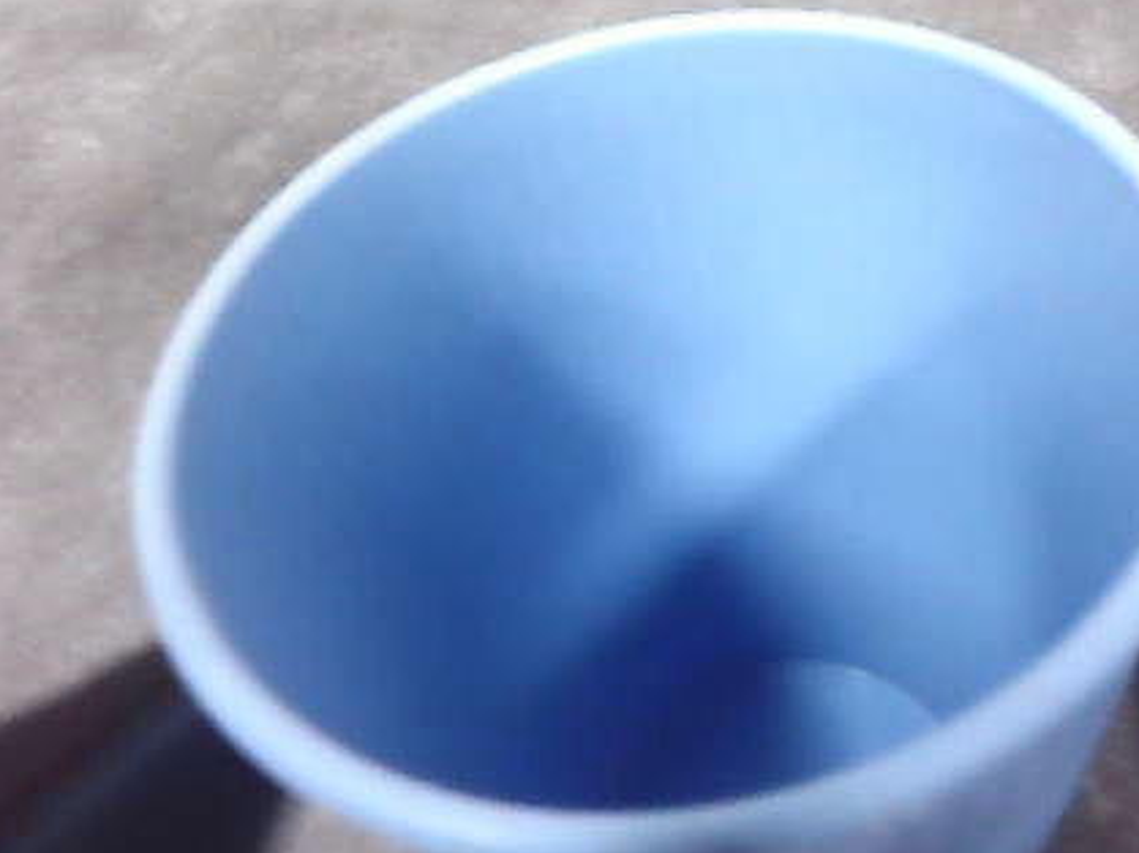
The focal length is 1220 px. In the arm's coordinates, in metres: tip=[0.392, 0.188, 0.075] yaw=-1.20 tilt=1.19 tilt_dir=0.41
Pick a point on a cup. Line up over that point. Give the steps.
Cup: pixel (688, 440)
Going straight down, the gripper lands at: (763, 801)
Error right in the picture ≈ -0.005 m
Error up in the picture ≈ 0.019 m
Picture right, in the arm's axes = (cos(yaw), sin(yaw)) = (cos(-1.20), sin(-1.20)) = (0.362, -0.932)
Picture up, in the arm's axes = (-sin(yaw), cos(yaw)) = (0.932, 0.362)
Move = error right × picture right + error up × picture up = -0.005 × (0.362, -0.932) + 0.019 × (0.932, 0.362) = (0.016, 0.012) m
Goal = tip + move = (0.392, 0.188) + (0.016, 0.012) = (0.408, 0.200) m
Length of the move = √(0.016² + 0.012²) = 0.02000 m
Lined up before the move (within 0.02 m)? 0.02000 ≥ 0.02, so no
